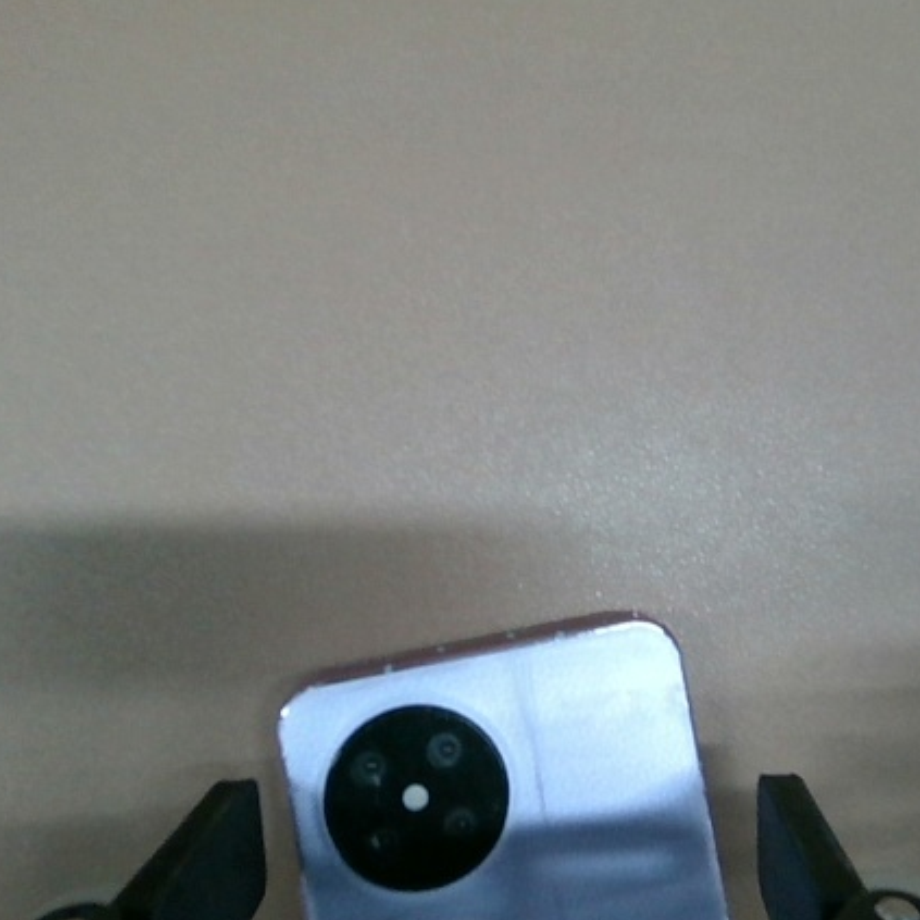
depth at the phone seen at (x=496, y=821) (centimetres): 15
